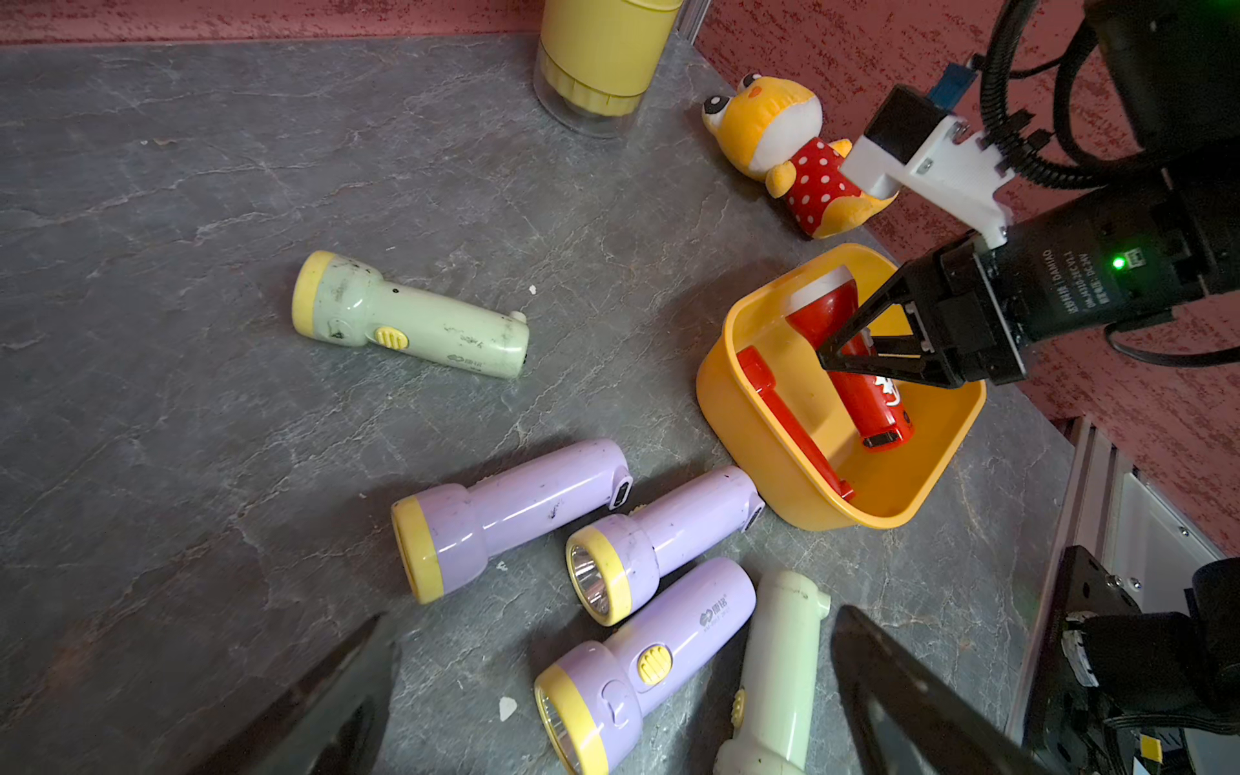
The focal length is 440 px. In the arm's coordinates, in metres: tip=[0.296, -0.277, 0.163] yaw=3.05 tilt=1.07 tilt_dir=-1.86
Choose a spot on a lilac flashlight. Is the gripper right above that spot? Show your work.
Lilac flashlight: at (454, 526)
Going straight down, the gripper lands at: (512, 657)
Gap right in the picture ≈ -0.038 m
Gap up in the picture ≈ 0.046 m
Picture right, in the arm's axes = (cos(yaw), sin(yaw)) = (cos(3.05), sin(3.05)) = (-0.996, 0.091)
Picture up, in the arm's axes = (-sin(yaw), cos(yaw)) = (-0.091, -0.996)
Move = gap right × picture right + gap up × picture up = -0.038 × (-0.996, 0.091) + 0.046 × (-0.091, -0.996) = (0.034, -0.049) m
Goal = tip + move = (0.296, -0.277) + (0.034, -0.049) = (0.330, -0.326) m
Distance to move = √(0.034² + (-0.049)²) = 0.060 m
Lined up (within 0.02 m)? 0.060 ≥ 0.02, so no
